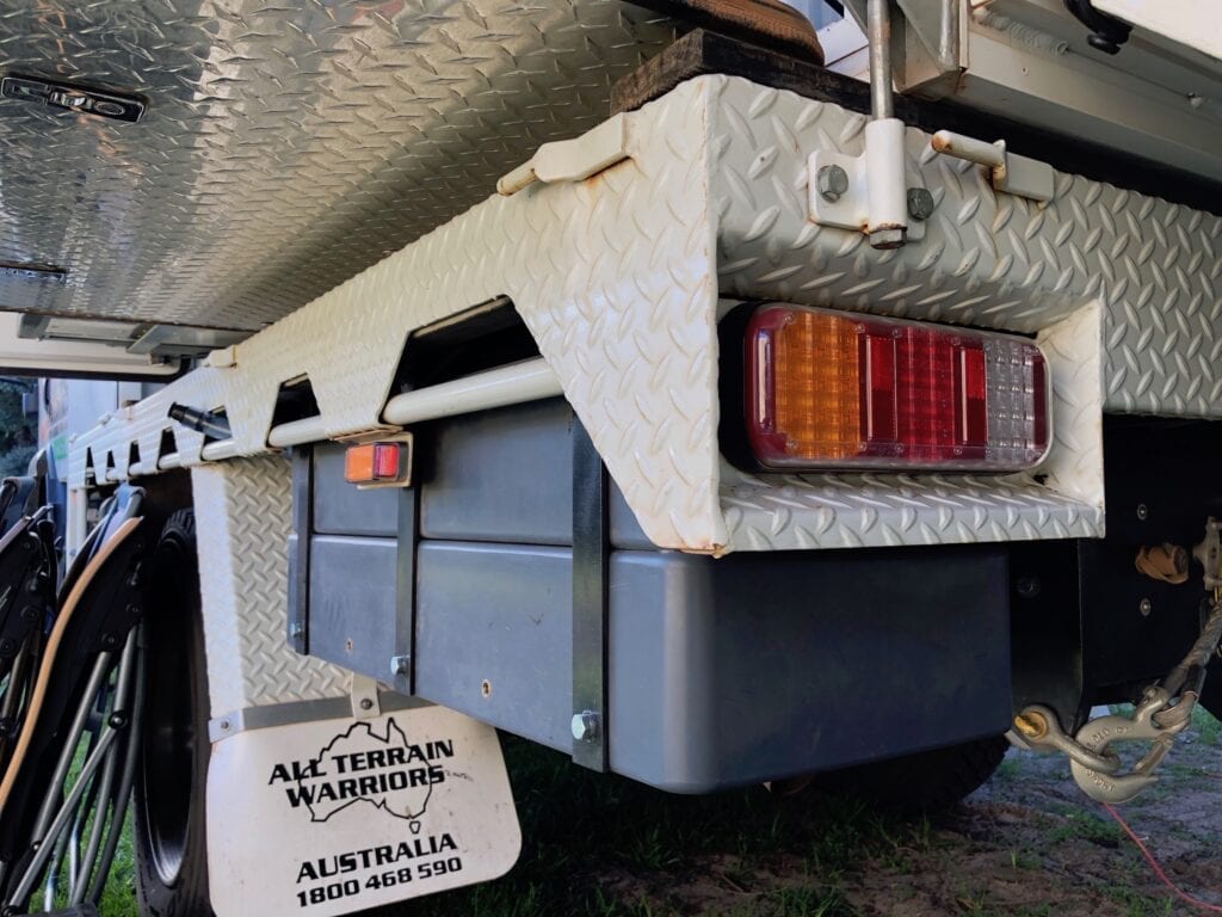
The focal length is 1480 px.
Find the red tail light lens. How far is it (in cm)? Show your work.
Pixel: (893, 394)
Edges: (746, 382), (1049, 408)
Size in pixels = sqrt((1049 - 746)^2 + (408 - 382)^2) = 304 px
Actual size: about 22.0 cm
Distance from the camera = focal length * actual size / size in pixels = 1480 * 22.0 / 304 = 107.1 cm
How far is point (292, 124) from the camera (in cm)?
126.3
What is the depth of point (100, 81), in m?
1.186
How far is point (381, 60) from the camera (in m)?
1.151
